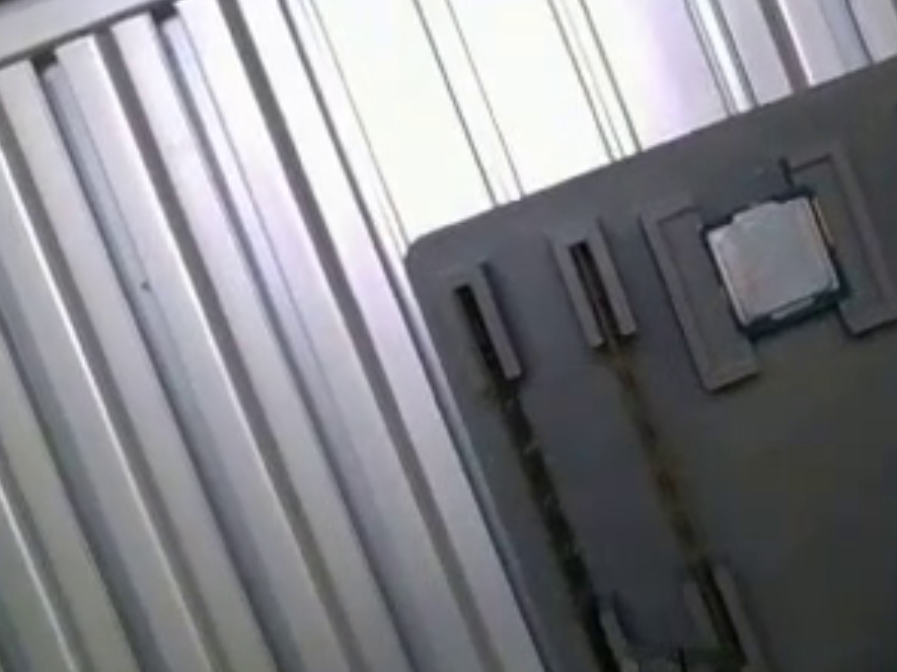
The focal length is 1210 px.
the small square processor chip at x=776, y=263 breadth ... 0.034 meters.
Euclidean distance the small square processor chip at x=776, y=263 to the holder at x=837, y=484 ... 0.072 meters.
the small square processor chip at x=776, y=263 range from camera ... 0.358 meters.
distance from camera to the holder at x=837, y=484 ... 0.372 meters.
